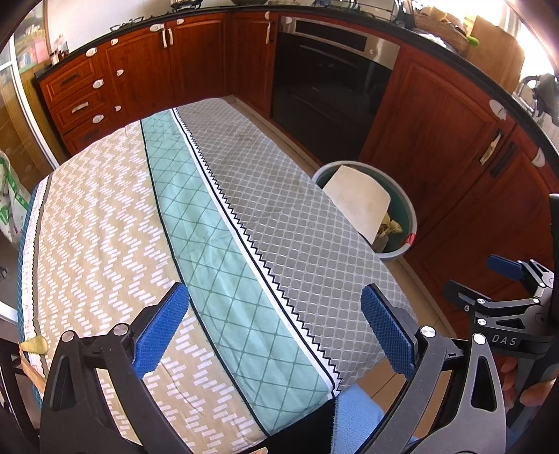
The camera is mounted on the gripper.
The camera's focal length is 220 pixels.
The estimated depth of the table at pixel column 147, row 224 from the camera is 259 mm.
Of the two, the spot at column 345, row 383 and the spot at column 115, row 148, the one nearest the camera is the spot at column 345, row 383.
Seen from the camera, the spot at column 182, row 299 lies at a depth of 101 mm.
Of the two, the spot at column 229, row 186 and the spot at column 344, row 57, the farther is the spot at column 344, row 57.
